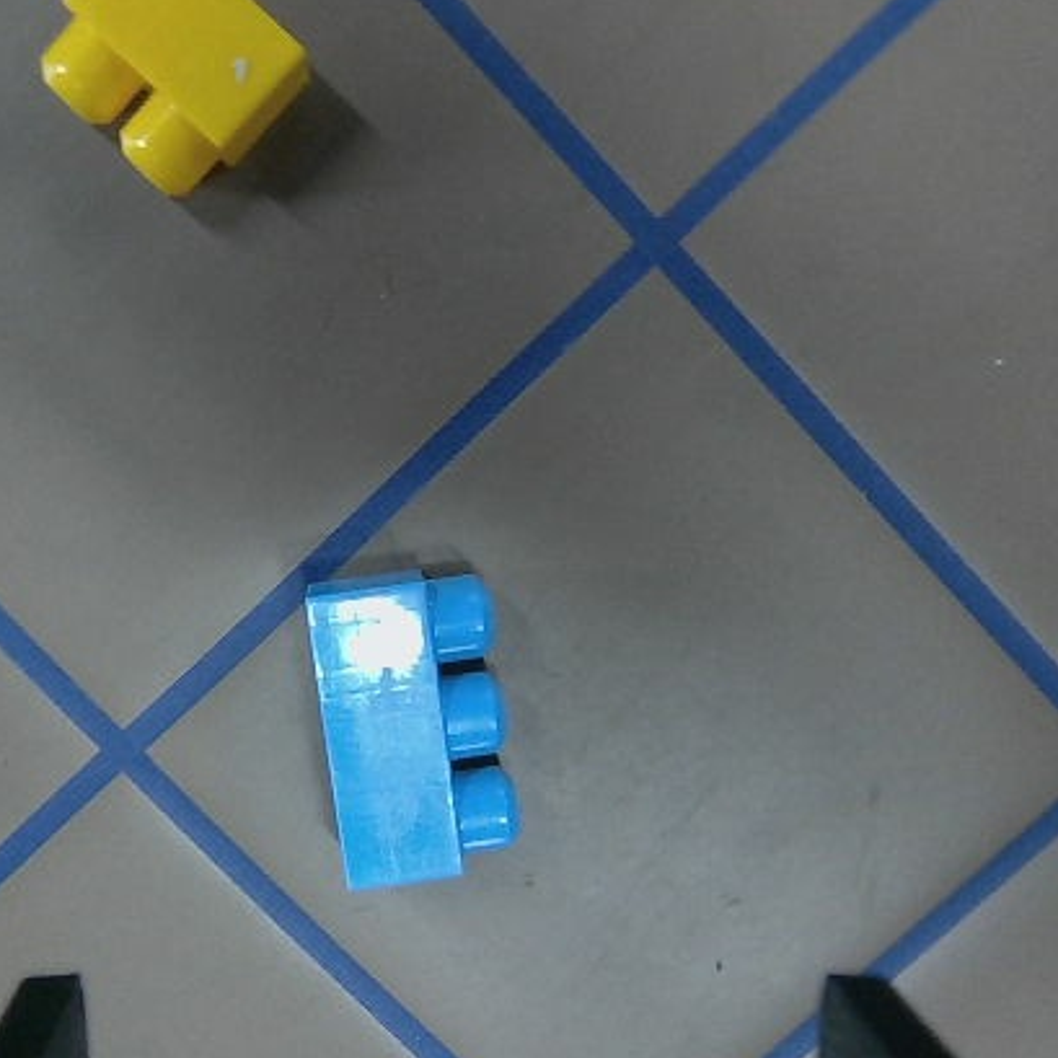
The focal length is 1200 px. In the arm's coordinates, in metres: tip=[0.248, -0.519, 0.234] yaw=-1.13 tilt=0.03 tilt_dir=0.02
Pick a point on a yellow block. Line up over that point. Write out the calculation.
Yellow block: pixel (166, 27)
Going straight down, the gripper lands at: (404, 703)
Gap right in the image ≈ -0.064 m
Gap up in the image ≈ 0.198 m
Image right, in the arm's axes = (cos(yaw), sin(yaw)) = (cos(-1.13), sin(-1.13)) = (0.427, -0.904)
Image up, in the arm's axes = (-sin(yaw), cos(yaw)) = (0.904, 0.427)
Move = gap right · image right + gap up · image up = -0.064 · (0.427, -0.904) + 0.198 · (0.904, 0.427) = (0.152, 0.142) m
Goal = tip + move = (0.248, -0.519) + (0.152, 0.142) = (0.400, -0.377) m
Length of the move = √(0.152² + 0.142²) = 0.208 m
Lined up already (within 0.02 m)? 0.208 ≥ 0.02, so no
